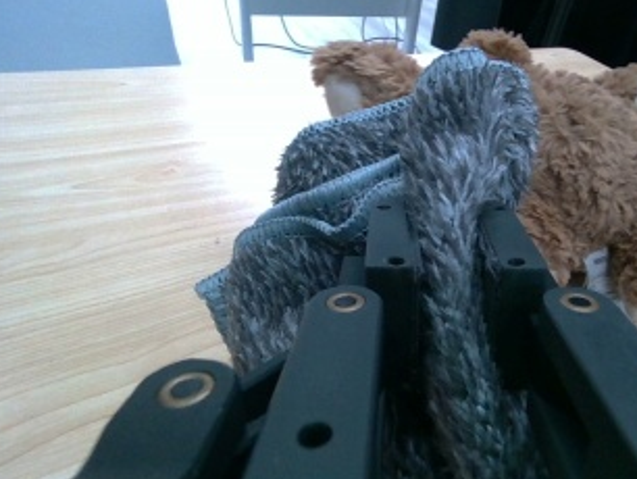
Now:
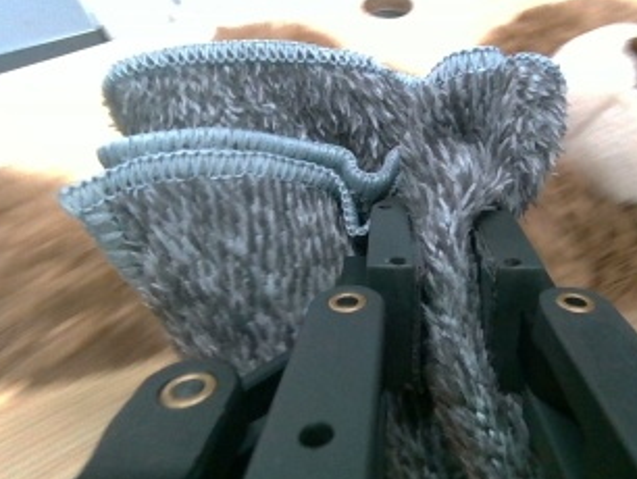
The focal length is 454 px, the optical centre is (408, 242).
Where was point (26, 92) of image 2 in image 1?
[242, 75]
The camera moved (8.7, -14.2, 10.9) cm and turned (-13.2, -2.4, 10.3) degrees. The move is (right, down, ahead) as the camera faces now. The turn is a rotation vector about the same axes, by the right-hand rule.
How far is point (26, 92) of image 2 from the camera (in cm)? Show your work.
In image 1: (242, 75)
Lens distortion: small
Corrected for the turn = (242, 75) rotated by (13.2, 2.4, -10.3) degrees = (206, -17)
Shift in x = 206 - 26 = 180 px
Pixels from centre = 206 - 408 = -202 px
Depth = (focal length * move right - pixels from centre * move ahead) / shift = (454 * 8.7 - (-202) * 10.9) / 180 = (3949.8 - (-2201.8)) / 180 = 6151.6 / 180 = 34.2 cm
